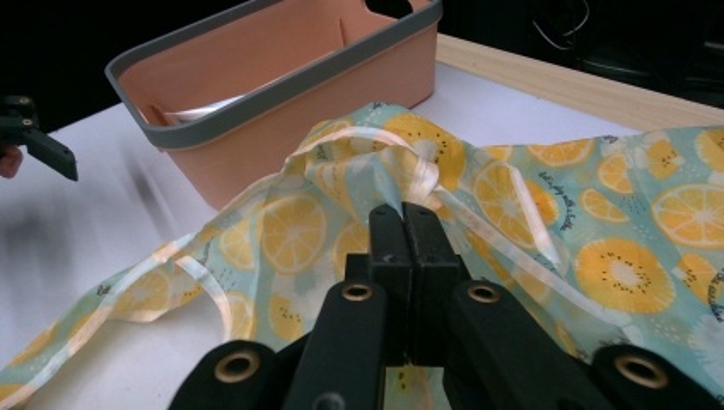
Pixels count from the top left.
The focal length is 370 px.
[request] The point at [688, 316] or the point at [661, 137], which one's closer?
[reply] The point at [688, 316]
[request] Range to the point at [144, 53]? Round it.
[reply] 34 cm
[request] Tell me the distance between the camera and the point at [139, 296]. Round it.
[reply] 24 cm
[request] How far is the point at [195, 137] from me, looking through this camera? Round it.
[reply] 24 cm
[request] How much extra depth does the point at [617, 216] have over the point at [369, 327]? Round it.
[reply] 17 cm
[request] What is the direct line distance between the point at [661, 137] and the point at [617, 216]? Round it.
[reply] 8 cm
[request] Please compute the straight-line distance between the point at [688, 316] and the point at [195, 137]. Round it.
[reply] 30 cm
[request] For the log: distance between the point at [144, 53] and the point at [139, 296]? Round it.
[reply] 22 cm
